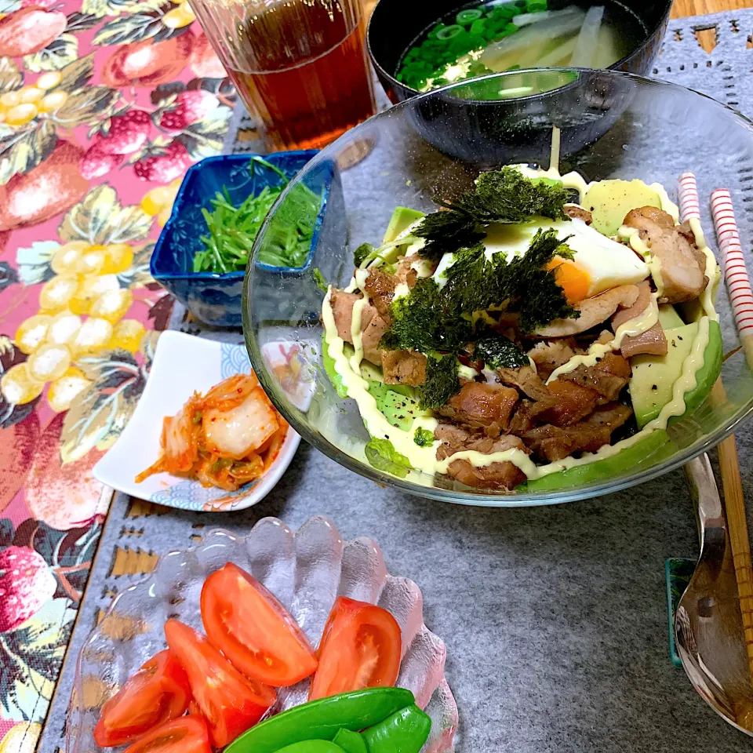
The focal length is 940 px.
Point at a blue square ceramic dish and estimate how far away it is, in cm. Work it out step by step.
Location: (192, 225)
Edges: (180, 300), (264, 154)
Size in the image = √((264 - 180)² + (300 - 154)²) = 168 px
True size ≈ 8.7 cm
Distance from the camera = focal length × true size / size in the image = 940 × 8.7 / 168 = 48.7 cm
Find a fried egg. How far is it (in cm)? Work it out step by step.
Location: (586, 260)
Edges: (487, 230), (647, 276)
Size in the image = √((647 - 487)² + (276 - 230)²) = 166 px
True size ≈ 6.4 cm
Distance from the camera = focal length × true size / size in the image = 940 × 6.4 / 166 = 36.2 cm
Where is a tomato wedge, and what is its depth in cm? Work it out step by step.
Location: (218, 685)
Edges: (168, 620), (249, 726)
Size in the image = √((249 - 168)² + (726 - 620)²) = 133 px
True size ≈ 5.1 cm
Distance from the camera = focal length × true size / size in the image = 940 × 5.1 / 133 = 36.0 cm
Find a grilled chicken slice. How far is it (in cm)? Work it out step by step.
Location: (578, 434)
Edges: (532, 449), (631, 414)
Size in the image = √((631 - 532)² + (449 - 414)²) = 105 px
True size ≈ 3.9 cm
Distance from the camera = focal length × true size / size in the image = 940 × 3.9 / 105 = 34.9 cm
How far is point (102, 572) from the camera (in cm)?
42.5
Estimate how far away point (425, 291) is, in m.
0.37
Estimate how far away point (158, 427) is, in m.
0.45
